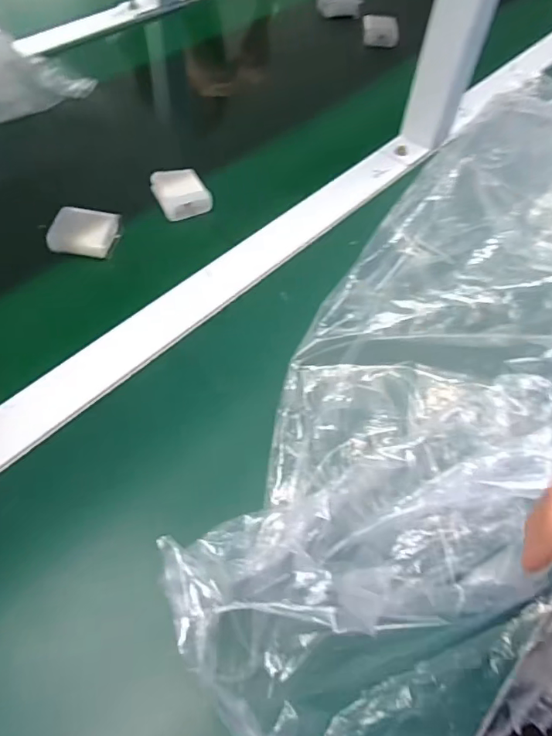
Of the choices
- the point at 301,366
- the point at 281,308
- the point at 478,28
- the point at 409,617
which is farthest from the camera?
the point at 478,28

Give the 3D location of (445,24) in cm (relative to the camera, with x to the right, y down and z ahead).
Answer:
(15.4, -31.2, 47.8)

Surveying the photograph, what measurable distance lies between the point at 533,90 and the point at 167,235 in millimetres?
472

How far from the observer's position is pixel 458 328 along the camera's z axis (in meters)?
0.430

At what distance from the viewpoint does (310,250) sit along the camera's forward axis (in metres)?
0.472

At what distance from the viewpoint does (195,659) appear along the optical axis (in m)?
0.213

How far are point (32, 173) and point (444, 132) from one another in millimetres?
450

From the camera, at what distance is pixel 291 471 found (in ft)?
1.126

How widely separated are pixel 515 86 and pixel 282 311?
1.457 ft

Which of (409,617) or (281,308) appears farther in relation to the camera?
(281,308)

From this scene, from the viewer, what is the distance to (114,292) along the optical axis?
439 mm

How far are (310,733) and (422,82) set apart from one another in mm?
547

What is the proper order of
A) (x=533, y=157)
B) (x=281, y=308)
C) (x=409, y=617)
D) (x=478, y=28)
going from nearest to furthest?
1. (x=409, y=617)
2. (x=281, y=308)
3. (x=478, y=28)
4. (x=533, y=157)

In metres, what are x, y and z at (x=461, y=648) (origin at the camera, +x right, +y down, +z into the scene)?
(0.102, 0.154, 0.288)

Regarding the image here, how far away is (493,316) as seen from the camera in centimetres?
43.1

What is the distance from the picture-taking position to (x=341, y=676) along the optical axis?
27.2cm

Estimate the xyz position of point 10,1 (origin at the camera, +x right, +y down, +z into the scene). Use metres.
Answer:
(-0.408, -0.564, 0.808)

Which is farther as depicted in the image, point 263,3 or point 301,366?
point 263,3

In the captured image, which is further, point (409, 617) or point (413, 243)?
point (413, 243)

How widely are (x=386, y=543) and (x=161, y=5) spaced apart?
763mm

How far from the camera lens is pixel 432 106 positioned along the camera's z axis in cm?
53.0

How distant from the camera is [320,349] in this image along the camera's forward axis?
0.394 meters

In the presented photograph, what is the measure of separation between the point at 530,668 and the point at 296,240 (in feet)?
1.269
